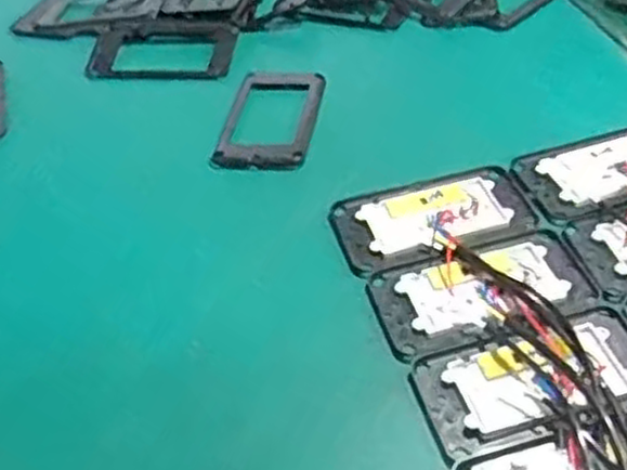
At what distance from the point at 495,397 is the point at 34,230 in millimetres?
426

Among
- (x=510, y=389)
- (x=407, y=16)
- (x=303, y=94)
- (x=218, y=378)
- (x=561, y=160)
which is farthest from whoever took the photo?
(x=407, y=16)

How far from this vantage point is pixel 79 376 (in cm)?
63.5

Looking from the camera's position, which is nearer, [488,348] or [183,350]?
[488,348]

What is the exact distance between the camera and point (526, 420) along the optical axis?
526 mm

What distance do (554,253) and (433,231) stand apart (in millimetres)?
96

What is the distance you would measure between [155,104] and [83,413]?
0.392 metres

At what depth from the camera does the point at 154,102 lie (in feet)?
2.957

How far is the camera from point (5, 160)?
81.3 cm

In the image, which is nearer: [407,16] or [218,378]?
[218,378]

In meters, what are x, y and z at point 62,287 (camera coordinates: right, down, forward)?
(-0.203, 0.042, 0.694)

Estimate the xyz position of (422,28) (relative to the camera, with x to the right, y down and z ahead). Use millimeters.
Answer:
(125, -233, 931)

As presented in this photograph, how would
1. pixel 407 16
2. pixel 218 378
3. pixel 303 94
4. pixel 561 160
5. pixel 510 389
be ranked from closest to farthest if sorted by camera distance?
pixel 510 389 → pixel 218 378 → pixel 561 160 → pixel 303 94 → pixel 407 16

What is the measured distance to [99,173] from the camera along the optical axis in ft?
2.673

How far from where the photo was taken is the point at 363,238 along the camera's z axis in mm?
675

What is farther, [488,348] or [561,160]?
[561,160]

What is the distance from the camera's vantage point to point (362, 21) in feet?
3.167

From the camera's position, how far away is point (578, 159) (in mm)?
718

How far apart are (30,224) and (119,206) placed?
7.7 centimetres

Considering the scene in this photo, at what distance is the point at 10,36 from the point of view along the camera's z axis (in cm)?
101.2

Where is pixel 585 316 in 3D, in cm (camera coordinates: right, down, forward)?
(19.6, 5.8, 58.9)

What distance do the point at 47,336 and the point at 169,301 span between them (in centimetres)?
9.6

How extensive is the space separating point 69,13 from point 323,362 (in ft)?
2.162
